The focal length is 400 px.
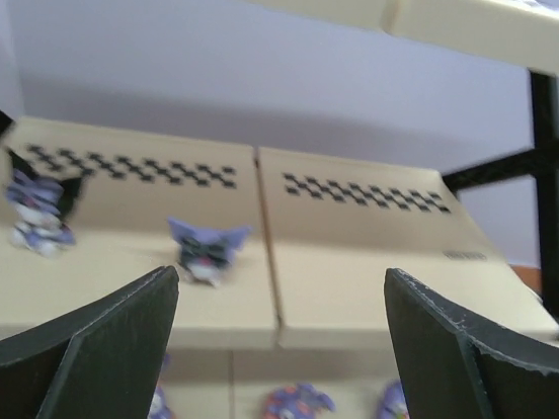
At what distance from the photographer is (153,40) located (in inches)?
19.40

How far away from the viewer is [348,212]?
1.253ft

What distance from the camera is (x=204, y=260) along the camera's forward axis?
248 mm

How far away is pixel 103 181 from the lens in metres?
0.34

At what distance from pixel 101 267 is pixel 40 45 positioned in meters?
0.36

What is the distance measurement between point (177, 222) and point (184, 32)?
331mm

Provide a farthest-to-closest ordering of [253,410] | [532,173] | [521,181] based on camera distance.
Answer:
[521,181] > [253,410] > [532,173]

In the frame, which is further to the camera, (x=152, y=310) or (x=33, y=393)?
(x=152, y=310)

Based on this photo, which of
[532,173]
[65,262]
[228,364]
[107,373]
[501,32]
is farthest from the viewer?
[228,364]

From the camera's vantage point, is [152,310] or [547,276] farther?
[547,276]

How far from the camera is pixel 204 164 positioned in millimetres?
395

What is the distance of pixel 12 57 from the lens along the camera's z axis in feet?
1.59

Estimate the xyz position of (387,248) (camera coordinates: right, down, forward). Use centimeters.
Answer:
(9.6, 3.5, 34.7)

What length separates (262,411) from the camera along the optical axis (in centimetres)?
41.2

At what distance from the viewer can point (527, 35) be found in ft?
0.49

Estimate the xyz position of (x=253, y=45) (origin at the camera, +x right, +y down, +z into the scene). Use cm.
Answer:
(-3.2, -20.9, 50.4)

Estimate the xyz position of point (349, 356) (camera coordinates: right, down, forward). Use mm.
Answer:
(88, 184, 487)

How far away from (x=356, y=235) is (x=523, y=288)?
0.15 metres

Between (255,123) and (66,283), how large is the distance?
373 millimetres

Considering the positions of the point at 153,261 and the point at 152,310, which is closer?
the point at 152,310

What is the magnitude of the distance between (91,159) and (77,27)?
8.49 inches

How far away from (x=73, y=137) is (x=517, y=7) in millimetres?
377

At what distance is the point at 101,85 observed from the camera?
1.704 ft
